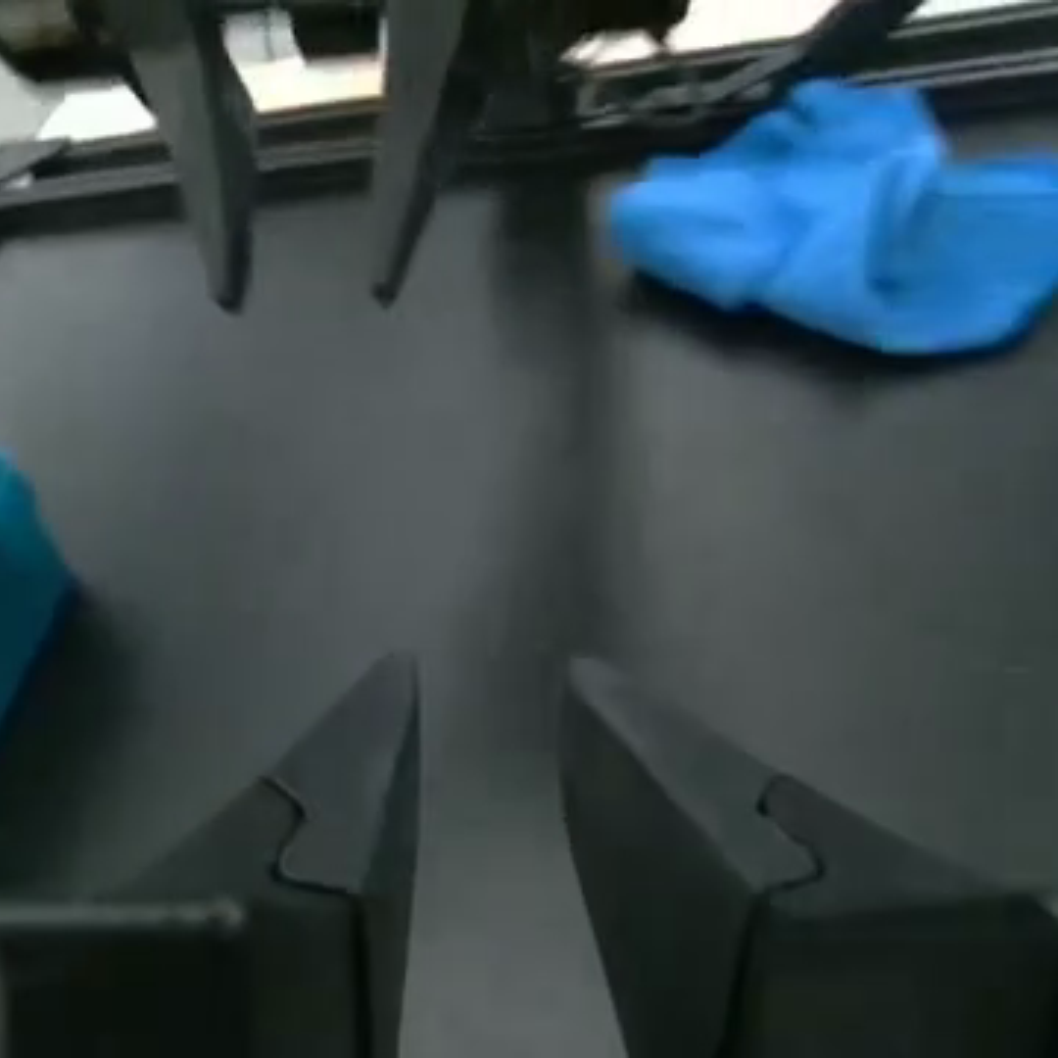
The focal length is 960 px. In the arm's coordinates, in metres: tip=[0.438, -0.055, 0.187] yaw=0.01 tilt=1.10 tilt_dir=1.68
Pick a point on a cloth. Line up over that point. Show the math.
Cloth: at (906, 248)
Where the gripper would land: below the picture
Offset right in the picture ≈ 0.171 m
Offset up in the picture ≈ 0.287 m
Picture right, in the arm's axes = (cos(yaw), sin(yaw)) = (cos(0.01), sin(0.01)) = (1.000, 0.010)
Picture up, in the arm's axes = (-sin(yaw), cos(yaw)) = (-0.010, 1.000)
Move = offset right · picture right + offset up · picture up = 0.171 · (1.000, 0.010) + 0.287 · (-0.010, 1.000) = (0.168, 0.289) m
New position = tip + move = (0.438, -0.055) + (0.168, 0.289) = (0.606, 0.234) m
Length of the move = √(0.168² + 0.289²) = 0.334 m
Lined up already (within 0.02 m)? 0.334 ≥ 0.02, so no
